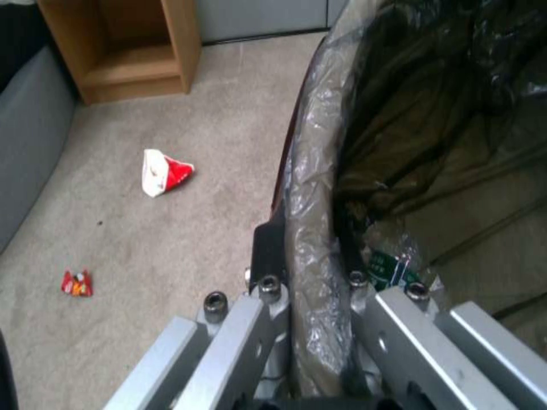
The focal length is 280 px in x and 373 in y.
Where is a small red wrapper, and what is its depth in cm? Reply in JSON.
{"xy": [77, 282], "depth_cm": 65.7}
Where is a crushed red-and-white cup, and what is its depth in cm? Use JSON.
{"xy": [165, 171], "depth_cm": 80.1}
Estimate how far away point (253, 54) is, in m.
1.23
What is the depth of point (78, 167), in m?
0.90
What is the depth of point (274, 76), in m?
1.11
